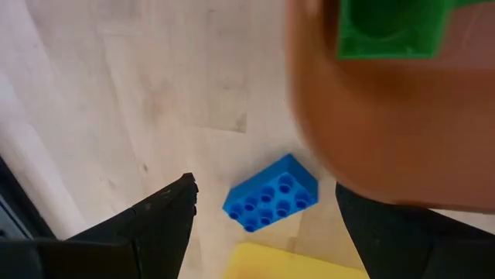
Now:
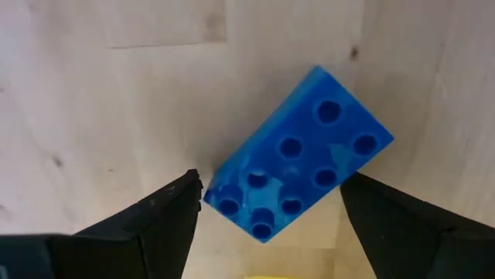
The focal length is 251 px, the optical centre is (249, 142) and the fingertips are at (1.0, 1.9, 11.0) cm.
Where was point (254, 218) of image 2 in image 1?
[247, 222]
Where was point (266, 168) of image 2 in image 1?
[253, 203]
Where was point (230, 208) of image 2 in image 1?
[235, 216]
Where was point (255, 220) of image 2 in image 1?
[247, 223]
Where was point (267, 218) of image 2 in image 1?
[253, 223]
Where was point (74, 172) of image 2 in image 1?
[153, 174]
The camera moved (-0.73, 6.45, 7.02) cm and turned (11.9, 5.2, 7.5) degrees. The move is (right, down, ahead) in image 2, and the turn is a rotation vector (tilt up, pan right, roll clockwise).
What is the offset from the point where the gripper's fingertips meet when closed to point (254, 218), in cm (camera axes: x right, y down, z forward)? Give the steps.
Match in image 1: (247, 222)
Lens distortion: small
Without the rotation = (247, 222) rotated by (-11.9, -5.2, -7.5) degrees = (238, 286)
Parallax in y = 286 − 218 = 68 px
Pixels from centre = 286 − 142 = 144 px
Depth = (focal length × move down − pixels from centre × move ahead) / parallax = (251 × 6.45 − 144 × 7.02) / 68 = (1618.95 − 1010.88) / 68 = 608.07 / 68 = 8.9 cm
Right of the camera = (x − centre x) × depth / focal length = (254 − 249) × 8.9 / 251 = 0.2 cm
Down from the camera = (y − centre y) × depth / focal length = (218 − 142) × 8.9 / 251 = 2.7 cm
Offset = (right, down, depth) − fingertips = (0.2, 2.7, 8.9) − (1.0, 1.9, 11.0) = (-0.8, 0.8, -2.1) cm
Is that point where the fingertips would close? yes
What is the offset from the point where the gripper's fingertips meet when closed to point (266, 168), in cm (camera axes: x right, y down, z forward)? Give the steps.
Match in image 1: (253, 203)
Lens distortion: small
Without the rotation = (253, 203) rotated by (-11.9, -5.2, -7.5) degrees = (242, 262)
Parallax in y = 262 − 168 = 94 px
Pixels from centre = 262 − 142 = 120 px
Depth = (focal length × move down − pixels from centre × move ahead) / parallax = (251 × 6.45 − 120 × 7.02) / 94 = (1618.95 − 842.4) / 94 = 776.55 / 94 = 8.3 cm
Right of the camera = (x − centre x) × depth / focal length = (266 − 249) × 8.3 / 251 = 0.6 cm
Down from the camera = (y − centre y) × depth / focal length = (168 − 142) × 8.3 / 251 = 0.9 cm
Offset = (right, down, depth) − fingertips = (0.6, 0.9, 8.3) − (1.0, 1.9, 11.0) = (-0.4, -1.0, -2.7) cm
Is that point where the fingertips would close? no
